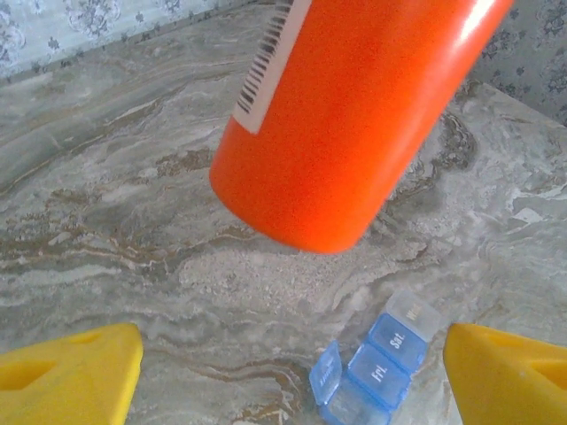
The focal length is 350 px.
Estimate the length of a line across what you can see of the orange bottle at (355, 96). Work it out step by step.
Real size ~ 5.0 cm
Opposite edges: (263, 37), (424, 140)
Size in pixels = sqrt((424 - 263)**2 + (140 - 37)**2) = 191 px
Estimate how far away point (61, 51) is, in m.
0.406
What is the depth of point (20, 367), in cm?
6.7
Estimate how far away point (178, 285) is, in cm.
27.0
